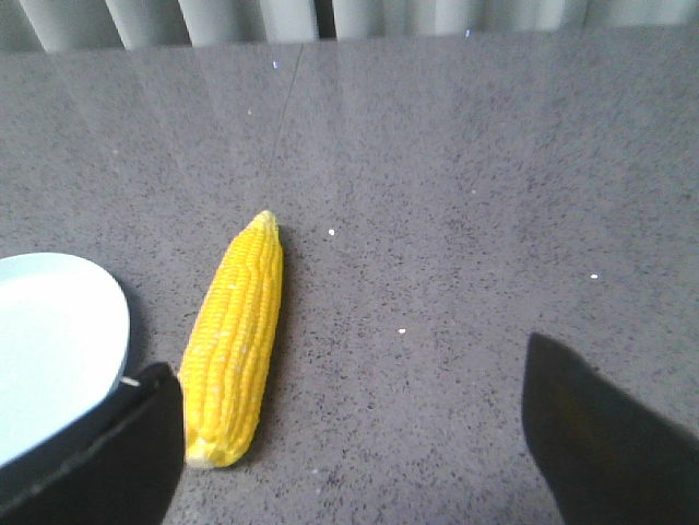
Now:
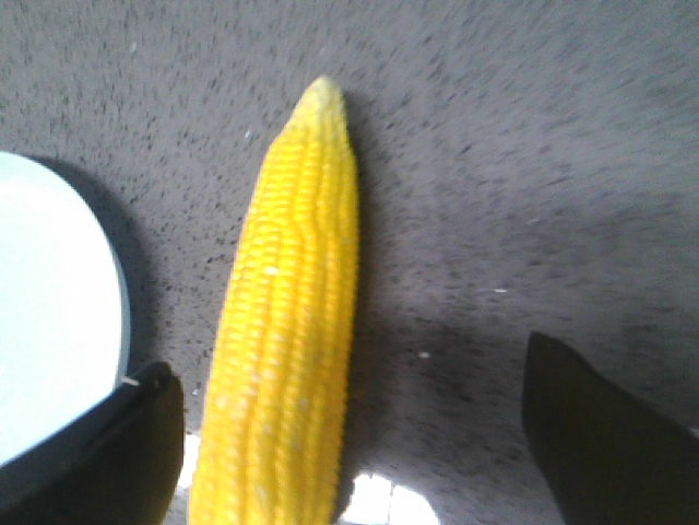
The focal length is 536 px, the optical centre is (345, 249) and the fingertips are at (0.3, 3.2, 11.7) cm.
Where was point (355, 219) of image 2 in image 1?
[280, 274]
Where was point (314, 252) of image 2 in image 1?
[256, 280]
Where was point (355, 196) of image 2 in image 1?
[281, 264]
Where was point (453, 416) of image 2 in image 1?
[335, 388]
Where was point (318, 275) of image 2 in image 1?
[257, 291]
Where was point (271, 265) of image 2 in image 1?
[231, 283]
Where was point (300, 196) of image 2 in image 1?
[250, 254]
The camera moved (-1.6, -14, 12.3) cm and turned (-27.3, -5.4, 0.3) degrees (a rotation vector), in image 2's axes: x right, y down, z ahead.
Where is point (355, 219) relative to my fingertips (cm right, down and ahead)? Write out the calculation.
Same point in image 1: (280, 274)
Lens distortion: small
Without the rotation = (280, 274) rotated by (27.3, 5.4, -0.3) degrees = (327, 4)
Parallax in y = 4 - 219 = -215 px
Pixels from centre = 4 - 249 = -245 px
Depth = (focal length * move down - pixels from centre * move ahead) / parallax = (536 * (-14) - (-245) * 12.3) / (-215) = (-7504 - (-3013.5)) / (-215) = -4490.5 / (-215) = 20.9 cm
Right of the camera = (x - centre x) * depth / focal length = (355 - 345) * 20.9 / 536 = 0.4 cm
Down from the camera = (y - centre y) * depth / focal length = (219 - 249) * 20.9 / 536 = -1.2 cm
From the fingertips = (right, down, depth) - fingertips = (0.4, -1.2, 20.9) - (0.3, 3.2, 11.7) = (0.1, -4.4, 9.2) cm
Is that point where the fingertips would close? no
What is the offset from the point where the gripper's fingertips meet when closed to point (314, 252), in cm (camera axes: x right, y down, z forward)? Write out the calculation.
Same point in image 1: (256, 280)
Lens distortion: small
Without the rotation = (256, 280) rotated by (27.3, 5.4, -0.3) degrees = (302, 12)
Parallax in y = 12 - 252 = -240 px
Pixels from centre = 12 - 249 = -237 px
Depth = (focal length * move down - pixels from centre * move ahead) / parallax = (536 * (-14) - (-237) * 12.3) / (-240) = (-7504 - (-2915.1)) / (-240) = -4588.9 / (-240) = 19.1 cm
Right of the camera = (x - centre x) * depth / focal length = (314 - 345) * 19.1 / 536 = -1.1 cm
Down from the camera = (y - centre y) * depth / focal length = (252 - 249) * 19.1 / 536 = 0.1 cm
From the fingertips = (right, down, depth) - fingertips = (-1.1, 0.1, 19.1) - (0.3, 3.2, 11.7) = (-1.4, -3.1, 7.4) cm
Is that point where the fingertips would close? no
